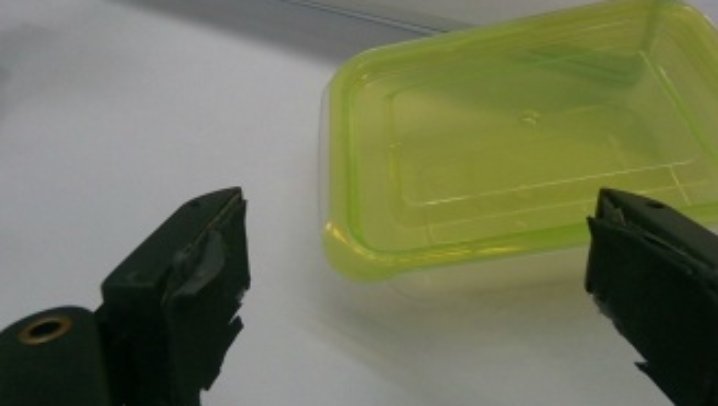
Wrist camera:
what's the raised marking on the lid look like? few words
rounded rectangular outline
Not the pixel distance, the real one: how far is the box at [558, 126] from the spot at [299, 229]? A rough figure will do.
That's roughly 5 inches.
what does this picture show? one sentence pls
Two dark, worn gripper fingers are open over a white surface, with a clear plastic container with a yellow-green lid in front of them.
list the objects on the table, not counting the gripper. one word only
container
